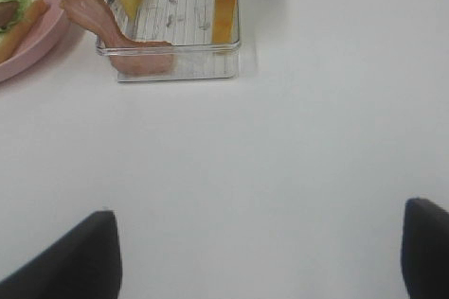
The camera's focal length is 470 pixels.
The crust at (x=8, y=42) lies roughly 44 cm from the fingertips.
